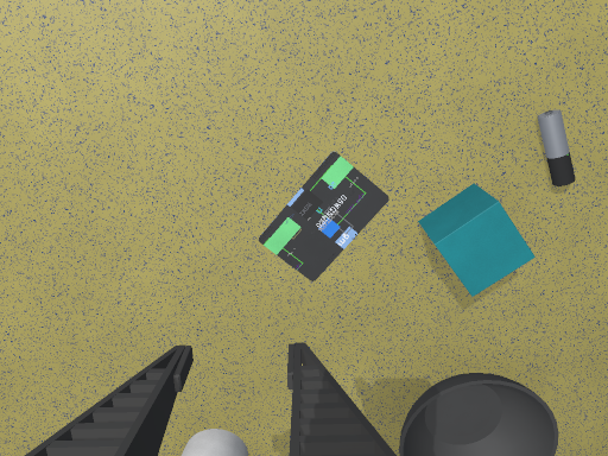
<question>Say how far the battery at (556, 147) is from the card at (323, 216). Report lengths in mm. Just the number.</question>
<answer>162</answer>
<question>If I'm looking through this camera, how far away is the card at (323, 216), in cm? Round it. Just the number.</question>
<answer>35</answer>
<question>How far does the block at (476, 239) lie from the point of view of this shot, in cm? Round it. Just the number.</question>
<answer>31</answer>
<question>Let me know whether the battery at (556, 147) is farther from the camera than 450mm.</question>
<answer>no</answer>
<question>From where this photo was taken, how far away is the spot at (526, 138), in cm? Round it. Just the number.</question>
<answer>34</answer>
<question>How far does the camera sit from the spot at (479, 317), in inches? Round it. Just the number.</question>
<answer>15</answer>
